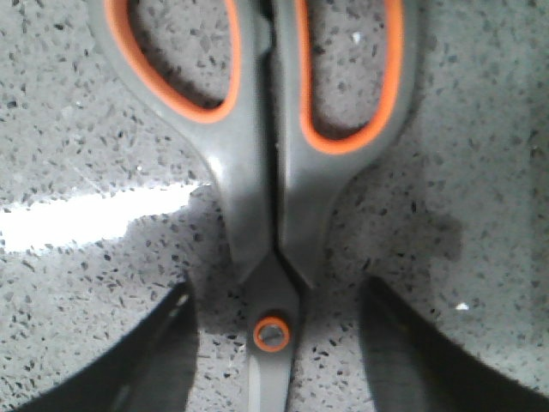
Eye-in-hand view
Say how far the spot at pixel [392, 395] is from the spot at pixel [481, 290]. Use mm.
roughly 55 millimeters
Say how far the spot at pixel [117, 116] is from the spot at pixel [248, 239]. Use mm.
roughly 51 millimeters
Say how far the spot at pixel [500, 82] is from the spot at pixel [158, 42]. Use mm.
roughly 93 millimeters
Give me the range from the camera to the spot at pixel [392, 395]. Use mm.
roughly 90 millimeters
